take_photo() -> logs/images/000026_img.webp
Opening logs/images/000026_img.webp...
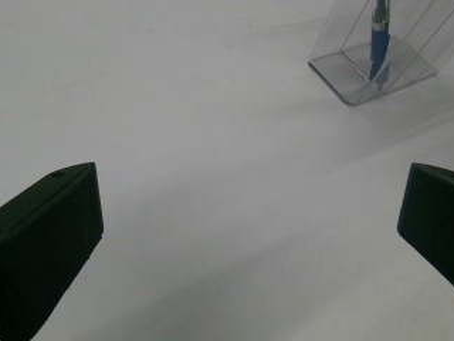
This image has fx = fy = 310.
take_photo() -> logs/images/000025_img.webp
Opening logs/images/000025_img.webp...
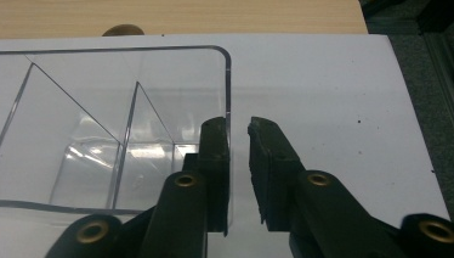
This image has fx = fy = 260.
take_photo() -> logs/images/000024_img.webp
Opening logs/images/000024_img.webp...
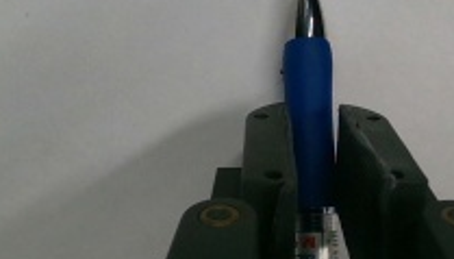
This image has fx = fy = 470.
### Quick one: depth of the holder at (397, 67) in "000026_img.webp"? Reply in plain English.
About 0.223 m from the camera.

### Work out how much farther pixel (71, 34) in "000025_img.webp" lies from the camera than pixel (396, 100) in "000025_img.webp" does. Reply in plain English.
0.071 m more distance.

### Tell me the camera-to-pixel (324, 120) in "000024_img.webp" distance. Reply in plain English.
Estimated at 0.094 m.

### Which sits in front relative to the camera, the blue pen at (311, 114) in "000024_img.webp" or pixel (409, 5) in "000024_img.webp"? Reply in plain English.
The blue pen at (311, 114) in "000024_img.webp" is in front.

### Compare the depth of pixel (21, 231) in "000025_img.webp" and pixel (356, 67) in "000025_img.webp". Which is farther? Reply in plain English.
Pixel (356, 67) in "000025_img.webp" is the farther one.

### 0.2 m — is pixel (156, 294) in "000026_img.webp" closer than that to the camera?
yes

